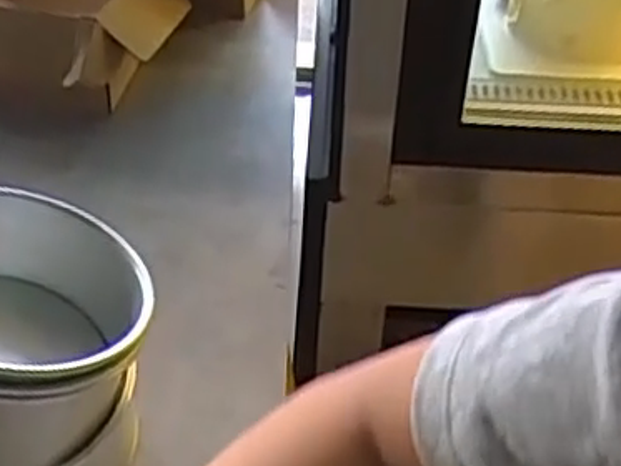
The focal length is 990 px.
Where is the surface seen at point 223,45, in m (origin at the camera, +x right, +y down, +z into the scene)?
(-0.094, -0.203, 1.069)

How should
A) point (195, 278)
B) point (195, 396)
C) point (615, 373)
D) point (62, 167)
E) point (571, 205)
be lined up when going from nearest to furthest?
point (615, 373)
point (195, 396)
point (195, 278)
point (62, 167)
point (571, 205)

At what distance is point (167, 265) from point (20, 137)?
229 mm

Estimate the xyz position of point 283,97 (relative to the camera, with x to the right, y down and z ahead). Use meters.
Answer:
(-0.028, -0.144, 1.053)

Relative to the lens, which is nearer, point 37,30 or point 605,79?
point 37,30

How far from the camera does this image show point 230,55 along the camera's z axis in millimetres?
1059

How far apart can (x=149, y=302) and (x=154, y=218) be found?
29.7cm

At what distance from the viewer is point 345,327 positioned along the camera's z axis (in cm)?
121.5

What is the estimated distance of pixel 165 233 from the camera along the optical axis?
908mm

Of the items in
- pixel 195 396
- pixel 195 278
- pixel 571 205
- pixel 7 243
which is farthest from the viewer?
pixel 571 205

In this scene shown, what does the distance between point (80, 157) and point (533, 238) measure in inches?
19.74

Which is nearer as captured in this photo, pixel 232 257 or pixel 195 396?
pixel 195 396

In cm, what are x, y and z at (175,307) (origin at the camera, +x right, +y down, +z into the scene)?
(-11.5, 6.3, 84.1)

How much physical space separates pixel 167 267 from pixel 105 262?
0.167m

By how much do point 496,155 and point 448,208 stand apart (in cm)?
9.6

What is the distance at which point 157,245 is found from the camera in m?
0.896

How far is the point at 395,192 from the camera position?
1063 mm

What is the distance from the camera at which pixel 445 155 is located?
3.306 ft

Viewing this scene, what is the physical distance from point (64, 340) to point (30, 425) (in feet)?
0.279

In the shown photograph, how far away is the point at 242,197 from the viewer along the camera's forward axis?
950mm

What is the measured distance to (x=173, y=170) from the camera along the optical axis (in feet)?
3.238

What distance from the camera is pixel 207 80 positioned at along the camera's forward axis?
3.365ft

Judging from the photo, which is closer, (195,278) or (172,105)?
(195,278)
